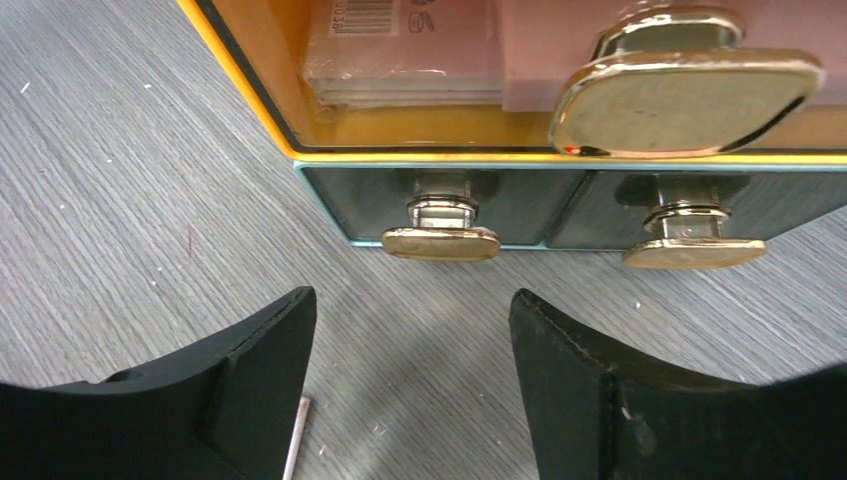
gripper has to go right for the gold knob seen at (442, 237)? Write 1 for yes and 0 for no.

1

